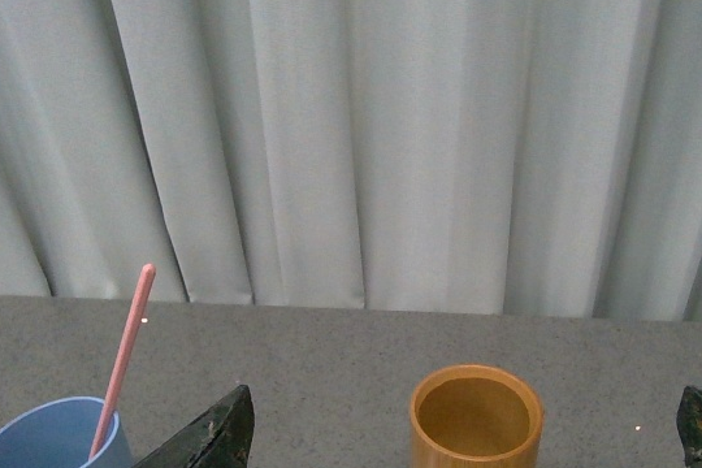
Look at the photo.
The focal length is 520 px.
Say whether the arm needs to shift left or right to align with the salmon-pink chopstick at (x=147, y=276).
left
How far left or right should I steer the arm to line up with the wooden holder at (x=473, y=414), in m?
0.033 m right or so.
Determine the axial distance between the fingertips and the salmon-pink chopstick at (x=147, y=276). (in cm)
It's 17.0 cm.
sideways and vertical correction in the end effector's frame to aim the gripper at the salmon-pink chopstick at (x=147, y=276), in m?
It's 0.154 m left and 0.068 m down.
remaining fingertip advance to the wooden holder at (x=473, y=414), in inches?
7.2 in.
